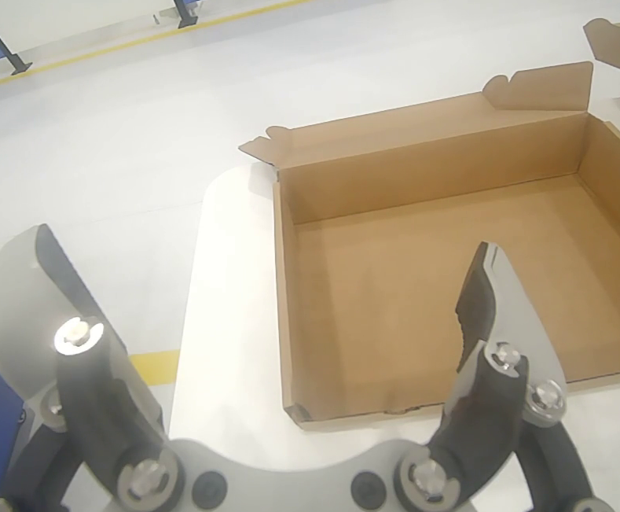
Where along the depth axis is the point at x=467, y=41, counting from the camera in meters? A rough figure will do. 1.9
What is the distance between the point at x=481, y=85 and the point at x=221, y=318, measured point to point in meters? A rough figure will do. 1.8
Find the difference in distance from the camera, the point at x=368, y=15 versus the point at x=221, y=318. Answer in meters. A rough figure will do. 1.9
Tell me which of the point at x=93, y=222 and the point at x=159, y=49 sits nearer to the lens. point at x=93, y=222
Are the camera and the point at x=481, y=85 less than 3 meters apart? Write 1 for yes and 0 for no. 1
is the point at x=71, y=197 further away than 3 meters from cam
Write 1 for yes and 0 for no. 0
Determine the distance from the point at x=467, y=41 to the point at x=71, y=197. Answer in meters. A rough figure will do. 2.2
